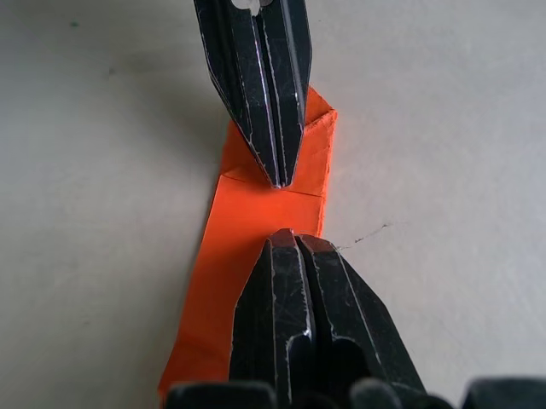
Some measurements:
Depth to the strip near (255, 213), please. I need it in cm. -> 10.9 centimetres
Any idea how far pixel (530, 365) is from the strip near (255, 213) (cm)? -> 9.1 centimetres
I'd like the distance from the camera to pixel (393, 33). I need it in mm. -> 146 millimetres
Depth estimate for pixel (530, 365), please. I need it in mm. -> 94 millimetres
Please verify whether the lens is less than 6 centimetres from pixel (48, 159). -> no
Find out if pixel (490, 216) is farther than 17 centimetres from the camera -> no
